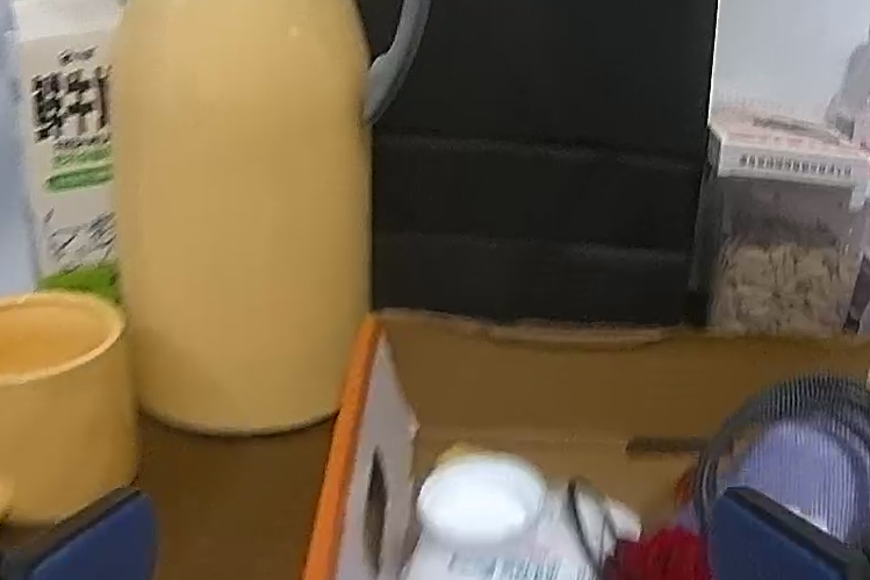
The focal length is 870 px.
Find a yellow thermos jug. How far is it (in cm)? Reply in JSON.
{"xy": [242, 157], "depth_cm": 38.7}
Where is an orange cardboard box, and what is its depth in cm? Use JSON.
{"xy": [340, 436], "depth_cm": 30.4}
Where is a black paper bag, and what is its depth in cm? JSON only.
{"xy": [545, 64], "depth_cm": 51.5}
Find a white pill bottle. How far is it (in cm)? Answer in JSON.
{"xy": [493, 570], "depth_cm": 26.4}
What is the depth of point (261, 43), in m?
0.38
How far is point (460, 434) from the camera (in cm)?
42.9
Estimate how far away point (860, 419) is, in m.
0.30
